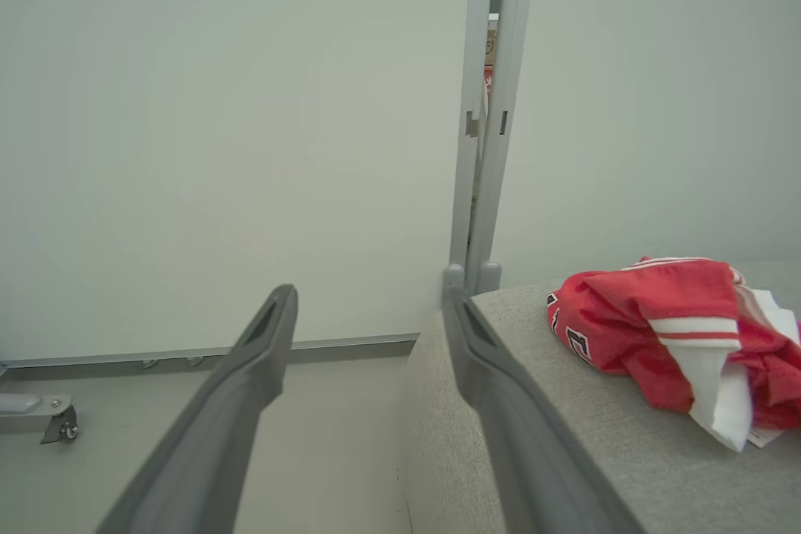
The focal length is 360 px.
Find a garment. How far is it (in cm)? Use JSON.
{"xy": [664, 321], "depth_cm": 20.0}
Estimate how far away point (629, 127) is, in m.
0.564
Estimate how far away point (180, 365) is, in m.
0.858
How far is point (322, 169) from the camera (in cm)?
59.0
